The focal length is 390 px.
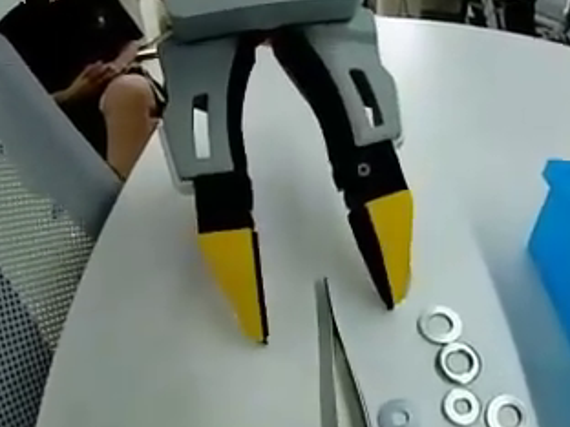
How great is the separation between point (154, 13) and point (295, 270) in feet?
14.30

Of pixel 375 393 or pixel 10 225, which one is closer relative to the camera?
pixel 375 393

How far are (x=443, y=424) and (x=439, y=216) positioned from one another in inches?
4.66

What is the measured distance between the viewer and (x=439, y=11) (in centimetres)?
227.2

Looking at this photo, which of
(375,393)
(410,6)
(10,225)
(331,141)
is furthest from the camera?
(410,6)

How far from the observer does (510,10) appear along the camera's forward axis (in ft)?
5.80

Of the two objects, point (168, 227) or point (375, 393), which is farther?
point (168, 227)

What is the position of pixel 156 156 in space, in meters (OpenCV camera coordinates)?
(-0.099, -0.047, 0.284)

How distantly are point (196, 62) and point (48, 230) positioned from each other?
14.9cm

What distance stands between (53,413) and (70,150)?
0.551 feet

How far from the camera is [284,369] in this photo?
14.3 centimetres

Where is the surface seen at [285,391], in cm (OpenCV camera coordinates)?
(-0.1, 6.7, 13.6)

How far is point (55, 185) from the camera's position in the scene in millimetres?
224

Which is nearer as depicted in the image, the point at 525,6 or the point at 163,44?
the point at 163,44

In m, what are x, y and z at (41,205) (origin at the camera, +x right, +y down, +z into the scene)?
(-0.156, -0.012, 0.213)

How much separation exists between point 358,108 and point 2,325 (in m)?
0.21

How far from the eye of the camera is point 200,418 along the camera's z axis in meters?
0.13

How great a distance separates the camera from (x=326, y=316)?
0.525ft

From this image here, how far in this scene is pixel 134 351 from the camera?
15.6 centimetres

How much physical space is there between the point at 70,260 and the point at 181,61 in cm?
15.0

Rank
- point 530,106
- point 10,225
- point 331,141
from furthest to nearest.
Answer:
point 530,106
point 10,225
point 331,141

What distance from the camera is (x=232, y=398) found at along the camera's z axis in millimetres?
135

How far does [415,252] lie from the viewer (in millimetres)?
184
